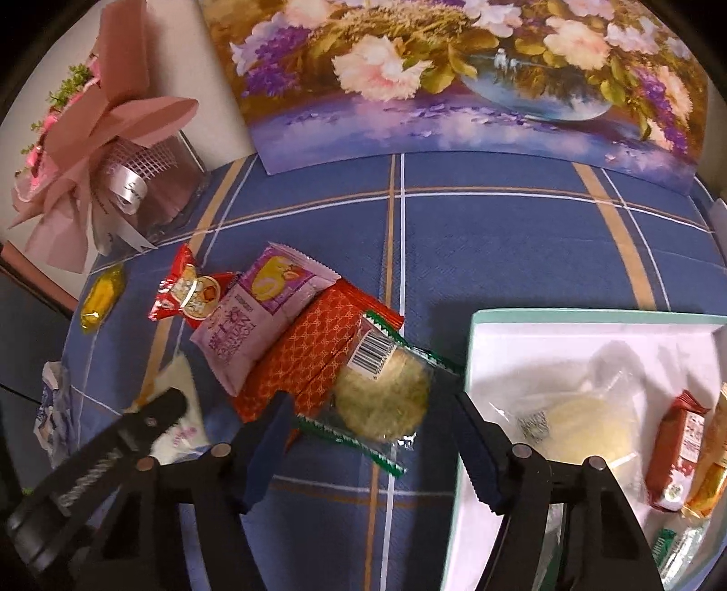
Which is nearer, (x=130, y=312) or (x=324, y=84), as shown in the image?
(x=324, y=84)

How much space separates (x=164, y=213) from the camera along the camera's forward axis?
273 millimetres

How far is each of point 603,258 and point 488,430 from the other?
0.626ft

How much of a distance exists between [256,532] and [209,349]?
130 millimetres

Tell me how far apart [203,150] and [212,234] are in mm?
184

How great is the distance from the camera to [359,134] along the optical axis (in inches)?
9.31

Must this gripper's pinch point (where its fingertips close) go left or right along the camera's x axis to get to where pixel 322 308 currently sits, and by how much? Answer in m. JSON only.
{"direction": "left", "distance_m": 0.030}

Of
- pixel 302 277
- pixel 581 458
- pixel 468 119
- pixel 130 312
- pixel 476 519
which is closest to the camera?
pixel 581 458

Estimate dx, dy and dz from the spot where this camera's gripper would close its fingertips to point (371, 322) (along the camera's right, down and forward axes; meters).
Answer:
(0.001, -0.035, 0.028)

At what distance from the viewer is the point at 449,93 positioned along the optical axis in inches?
7.35

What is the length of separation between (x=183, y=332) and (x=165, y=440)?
0.120 m

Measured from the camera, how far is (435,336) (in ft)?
0.550

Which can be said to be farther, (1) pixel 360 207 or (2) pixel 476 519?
(1) pixel 360 207

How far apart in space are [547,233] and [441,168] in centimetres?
11.5

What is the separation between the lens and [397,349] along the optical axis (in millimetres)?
143

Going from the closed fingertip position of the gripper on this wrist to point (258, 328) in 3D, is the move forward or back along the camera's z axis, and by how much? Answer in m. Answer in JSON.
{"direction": "forward", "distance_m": 0.035}

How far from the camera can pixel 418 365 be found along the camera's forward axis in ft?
0.461

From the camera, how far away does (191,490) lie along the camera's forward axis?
1.94 inches

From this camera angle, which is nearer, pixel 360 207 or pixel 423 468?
pixel 423 468

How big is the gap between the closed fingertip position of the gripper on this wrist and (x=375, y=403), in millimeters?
9

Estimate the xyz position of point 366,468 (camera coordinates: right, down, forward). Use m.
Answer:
(-0.001, 0.085, 0.145)

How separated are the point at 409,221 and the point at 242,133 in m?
0.295

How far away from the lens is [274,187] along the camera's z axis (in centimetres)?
27.2

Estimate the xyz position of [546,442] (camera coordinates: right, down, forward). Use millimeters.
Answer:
(79, 54, 96)

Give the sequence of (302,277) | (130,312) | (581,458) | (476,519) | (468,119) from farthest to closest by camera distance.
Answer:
(130,312)
(468,119)
(302,277)
(476,519)
(581,458)

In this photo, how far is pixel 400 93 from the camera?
195mm

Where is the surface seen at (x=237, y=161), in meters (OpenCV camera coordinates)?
(-0.193, -0.236, 0.332)
